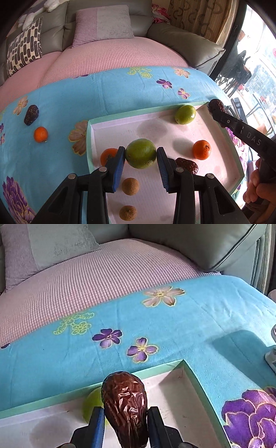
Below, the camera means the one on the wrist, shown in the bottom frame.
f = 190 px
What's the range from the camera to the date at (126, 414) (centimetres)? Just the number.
10.6
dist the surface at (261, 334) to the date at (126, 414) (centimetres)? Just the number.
24.8
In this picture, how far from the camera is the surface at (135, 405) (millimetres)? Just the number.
109
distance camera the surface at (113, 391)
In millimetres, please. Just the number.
113
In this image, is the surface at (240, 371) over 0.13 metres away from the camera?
Yes.
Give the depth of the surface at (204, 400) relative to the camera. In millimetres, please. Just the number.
169
